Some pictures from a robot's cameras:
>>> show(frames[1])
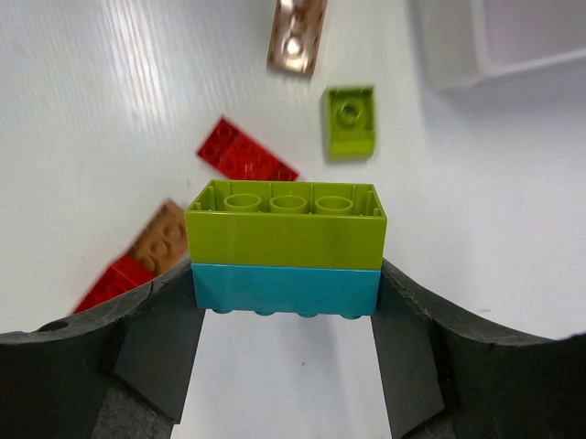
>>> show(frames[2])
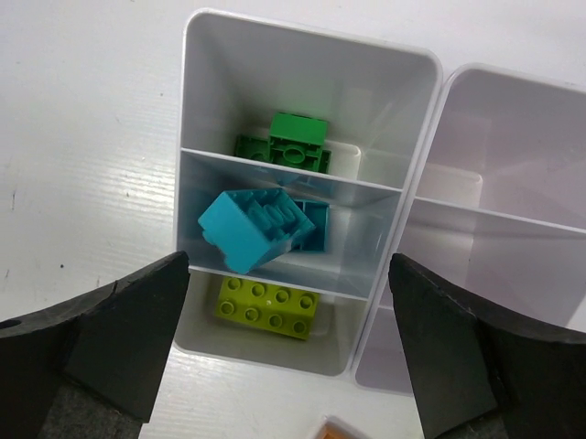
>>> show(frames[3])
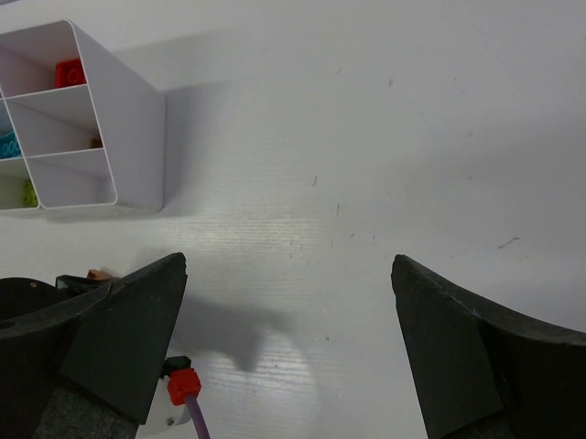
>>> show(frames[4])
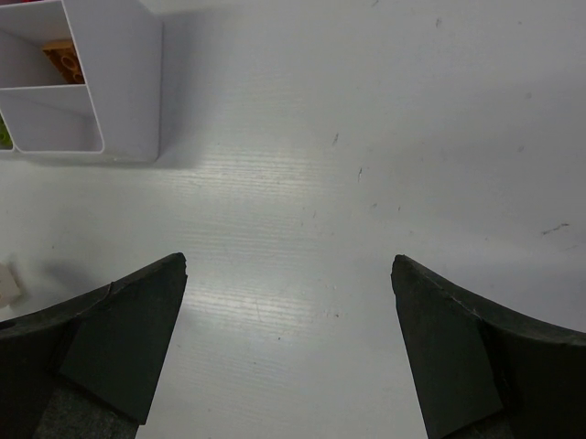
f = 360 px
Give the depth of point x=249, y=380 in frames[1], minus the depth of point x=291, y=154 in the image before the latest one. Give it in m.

-0.088

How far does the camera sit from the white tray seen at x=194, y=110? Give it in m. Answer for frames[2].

0.151

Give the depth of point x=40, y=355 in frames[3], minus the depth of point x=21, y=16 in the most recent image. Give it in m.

-0.199

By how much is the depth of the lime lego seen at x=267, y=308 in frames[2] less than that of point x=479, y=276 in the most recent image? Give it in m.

0.044

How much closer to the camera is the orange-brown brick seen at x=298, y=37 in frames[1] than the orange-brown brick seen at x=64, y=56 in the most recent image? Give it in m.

0.070

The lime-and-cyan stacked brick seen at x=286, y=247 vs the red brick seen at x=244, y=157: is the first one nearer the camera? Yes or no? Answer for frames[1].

yes

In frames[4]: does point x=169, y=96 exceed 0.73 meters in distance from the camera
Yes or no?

no

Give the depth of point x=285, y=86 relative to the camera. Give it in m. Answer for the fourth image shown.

0.318

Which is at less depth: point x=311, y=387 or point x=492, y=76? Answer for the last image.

point x=492, y=76

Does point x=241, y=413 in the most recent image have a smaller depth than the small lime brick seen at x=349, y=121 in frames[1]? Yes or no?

no

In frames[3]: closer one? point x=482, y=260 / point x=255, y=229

point x=482, y=260

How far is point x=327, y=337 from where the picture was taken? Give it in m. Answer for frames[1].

0.279

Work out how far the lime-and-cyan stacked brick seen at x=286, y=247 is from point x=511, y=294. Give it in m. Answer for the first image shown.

0.248

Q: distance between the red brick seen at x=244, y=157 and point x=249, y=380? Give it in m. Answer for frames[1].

0.172

